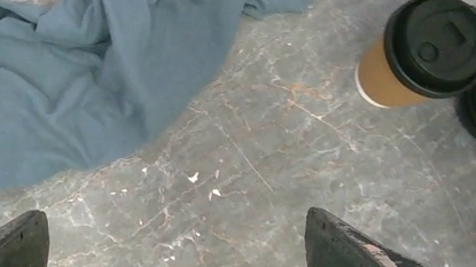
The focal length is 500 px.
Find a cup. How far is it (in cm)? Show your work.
Position in the image: (421, 63)
Edges: (410, 2), (429, 97)
Span in the image = sqrt((429 - 410)**2 + (97 - 2)**2) = 97 px
Actual span ~ 8.0 cm
Distance from the camera = focal length * actual span / span in the image = 500 * 8.0 / 97 = 41.2 cm
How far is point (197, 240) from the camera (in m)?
0.455
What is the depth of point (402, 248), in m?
0.475
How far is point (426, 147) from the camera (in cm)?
49.4
